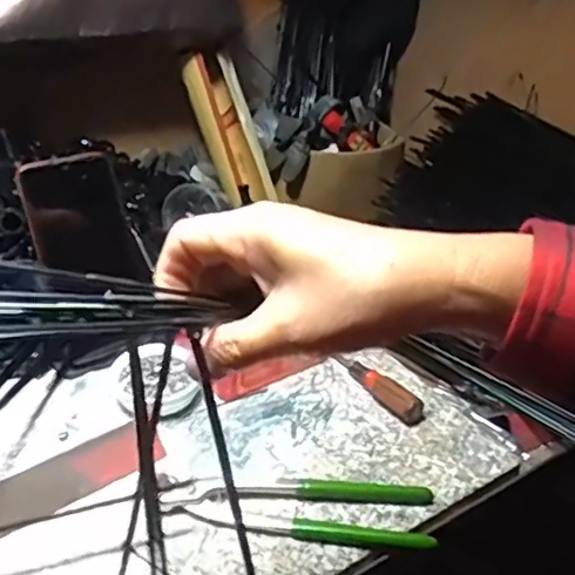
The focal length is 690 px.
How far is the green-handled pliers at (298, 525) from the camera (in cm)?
49.1
